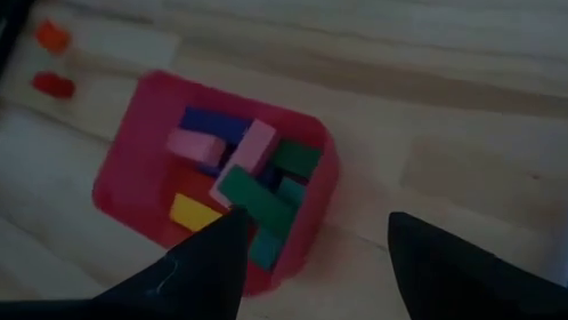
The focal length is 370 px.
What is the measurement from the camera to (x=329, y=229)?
0.294 metres

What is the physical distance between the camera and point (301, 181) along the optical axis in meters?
0.304

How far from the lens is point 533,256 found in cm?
23.7

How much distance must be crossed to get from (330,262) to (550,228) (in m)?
0.150

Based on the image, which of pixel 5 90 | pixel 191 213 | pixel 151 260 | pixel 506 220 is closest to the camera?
pixel 506 220

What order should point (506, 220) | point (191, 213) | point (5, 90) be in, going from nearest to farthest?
point (506, 220) → point (191, 213) → point (5, 90)

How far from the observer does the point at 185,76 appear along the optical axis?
393 mm

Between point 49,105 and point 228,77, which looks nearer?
point 228,77

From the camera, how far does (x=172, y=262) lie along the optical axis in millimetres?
72

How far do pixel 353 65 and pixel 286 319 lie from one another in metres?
0.216

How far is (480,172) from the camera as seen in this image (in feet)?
0.854

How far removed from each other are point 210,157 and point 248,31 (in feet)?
0.470

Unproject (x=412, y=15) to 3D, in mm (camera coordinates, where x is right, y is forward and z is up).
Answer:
(108, 308, 121)

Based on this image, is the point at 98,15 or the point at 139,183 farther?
the point at 98,15

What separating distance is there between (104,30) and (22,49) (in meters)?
0.164

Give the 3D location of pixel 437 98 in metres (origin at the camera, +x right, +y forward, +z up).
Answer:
(0.119, 0.285, 0.047)

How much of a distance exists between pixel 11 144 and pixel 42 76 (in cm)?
11.5

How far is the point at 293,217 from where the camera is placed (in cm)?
27.8

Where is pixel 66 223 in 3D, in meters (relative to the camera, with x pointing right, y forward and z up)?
(-0.242, 0.412, -0.071)

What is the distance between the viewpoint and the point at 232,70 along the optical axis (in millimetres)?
370

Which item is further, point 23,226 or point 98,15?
point 98,15

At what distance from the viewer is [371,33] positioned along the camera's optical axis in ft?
1.048

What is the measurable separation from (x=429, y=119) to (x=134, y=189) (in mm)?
263
